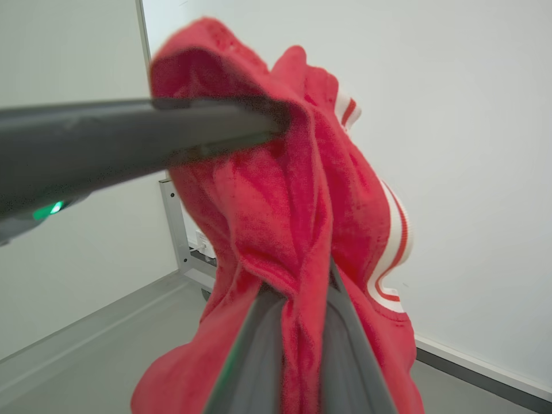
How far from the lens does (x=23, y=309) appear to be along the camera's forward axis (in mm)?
674

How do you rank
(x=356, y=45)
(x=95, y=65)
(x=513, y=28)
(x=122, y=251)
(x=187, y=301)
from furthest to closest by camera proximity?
(x=187, y=301) > (x=122, y=251) > (x=95, y=65) > (x=356, y=45) > (x=513, y=28)

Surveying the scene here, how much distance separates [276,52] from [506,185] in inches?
21.61

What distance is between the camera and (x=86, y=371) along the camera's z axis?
724mm

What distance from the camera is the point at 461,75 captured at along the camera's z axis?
438 millimetres

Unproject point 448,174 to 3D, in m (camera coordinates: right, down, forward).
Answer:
(0.319, -0.062, 0.490)

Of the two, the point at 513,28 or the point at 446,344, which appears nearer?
the point at 513,28

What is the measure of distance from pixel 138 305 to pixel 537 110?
3.381 ft

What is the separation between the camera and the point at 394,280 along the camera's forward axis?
2.052 ft

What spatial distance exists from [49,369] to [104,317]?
172 millimetres

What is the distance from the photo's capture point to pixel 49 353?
726mm

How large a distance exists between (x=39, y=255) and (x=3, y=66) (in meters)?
0.401

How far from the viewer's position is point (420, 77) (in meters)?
0.481

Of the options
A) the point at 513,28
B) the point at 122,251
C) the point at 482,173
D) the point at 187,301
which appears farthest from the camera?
the point at 187,301

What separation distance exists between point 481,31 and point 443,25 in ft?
0.197

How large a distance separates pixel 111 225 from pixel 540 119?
937 millimetres

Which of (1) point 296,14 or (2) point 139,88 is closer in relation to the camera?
(1) point 296,14

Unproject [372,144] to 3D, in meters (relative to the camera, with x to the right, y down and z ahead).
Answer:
(0.199, -0.131, 0.572)

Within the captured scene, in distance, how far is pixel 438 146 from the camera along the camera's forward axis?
0.489 metres

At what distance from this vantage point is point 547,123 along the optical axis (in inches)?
14.82

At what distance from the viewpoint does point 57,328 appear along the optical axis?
0.724m

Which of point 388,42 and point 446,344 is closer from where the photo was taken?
point 388,42

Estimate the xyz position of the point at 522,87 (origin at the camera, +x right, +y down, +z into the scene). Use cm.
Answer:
(37.4, -18.5, 38.7)
